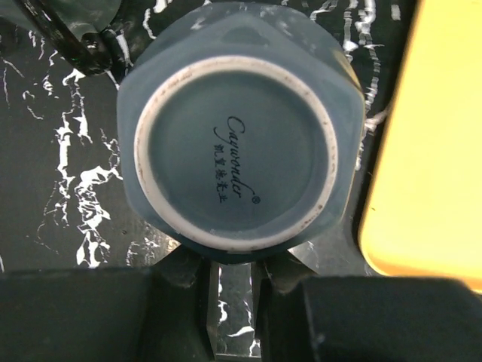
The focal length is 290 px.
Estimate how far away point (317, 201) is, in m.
0.07
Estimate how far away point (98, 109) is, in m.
0.22
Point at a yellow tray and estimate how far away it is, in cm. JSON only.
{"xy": [420, 229], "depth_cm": 23.6}
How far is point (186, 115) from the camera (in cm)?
6.4
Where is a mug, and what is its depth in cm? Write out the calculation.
Location: (242, 105)
Edge pixels: (118, 132), (361, 132)
Size in pixels = 361 - 118 = 243 px
Real size: about 5.7 cm
Distance = focal length * real size / size in pixels = 290 * 5.7 / 243 = 6.8 cm
